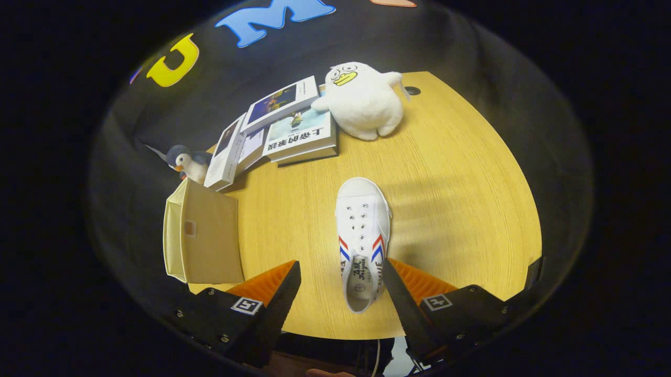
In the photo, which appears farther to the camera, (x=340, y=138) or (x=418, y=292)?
(x=340, y=138)

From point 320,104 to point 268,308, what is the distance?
383mm

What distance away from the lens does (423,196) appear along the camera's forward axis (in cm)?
28.2

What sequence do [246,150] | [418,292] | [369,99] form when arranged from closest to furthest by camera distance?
[418,292]
[369,99]
[246,150]

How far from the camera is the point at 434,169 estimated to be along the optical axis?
0.29 m

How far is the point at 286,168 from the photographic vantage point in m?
0.40

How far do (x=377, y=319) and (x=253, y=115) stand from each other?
637 millimetres

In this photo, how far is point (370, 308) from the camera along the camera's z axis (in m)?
0.24

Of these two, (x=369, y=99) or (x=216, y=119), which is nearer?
(x=369, y=99)

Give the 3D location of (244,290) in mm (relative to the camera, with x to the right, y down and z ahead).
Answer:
(-65, 73, 84)

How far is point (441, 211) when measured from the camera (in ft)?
0.86

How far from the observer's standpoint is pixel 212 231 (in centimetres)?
30.6

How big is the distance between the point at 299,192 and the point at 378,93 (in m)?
0.28

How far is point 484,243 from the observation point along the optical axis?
0.22 metres

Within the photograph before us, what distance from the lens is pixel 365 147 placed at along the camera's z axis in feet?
1.16

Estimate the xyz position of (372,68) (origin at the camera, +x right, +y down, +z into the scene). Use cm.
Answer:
(6.2, -28.7, 24.7)

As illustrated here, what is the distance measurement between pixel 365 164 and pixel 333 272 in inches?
9.73
